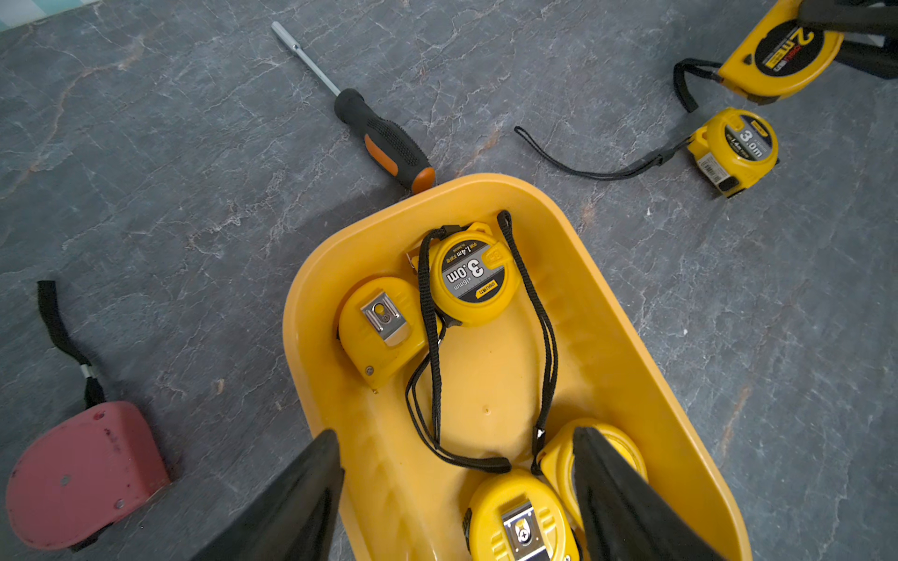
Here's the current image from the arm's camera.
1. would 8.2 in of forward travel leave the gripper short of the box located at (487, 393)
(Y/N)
N.
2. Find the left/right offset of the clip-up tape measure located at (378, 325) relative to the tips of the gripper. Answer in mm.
Close to 46 mm left.
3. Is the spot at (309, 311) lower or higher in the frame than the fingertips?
In the frame, the spot at (309, 311) appears higher than the fingertips.
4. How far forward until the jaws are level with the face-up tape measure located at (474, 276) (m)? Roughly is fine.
0.11 m ahead.
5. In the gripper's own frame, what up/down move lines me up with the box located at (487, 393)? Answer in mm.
It's 75 mm down.
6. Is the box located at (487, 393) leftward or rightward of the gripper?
Pretty sure it's right.
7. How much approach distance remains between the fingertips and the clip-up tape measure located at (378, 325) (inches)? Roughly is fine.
The clip-up tape measure located at (378, 325): 4 in.
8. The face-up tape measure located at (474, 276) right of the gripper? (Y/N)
Y.
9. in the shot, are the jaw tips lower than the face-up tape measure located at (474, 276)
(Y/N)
Y.
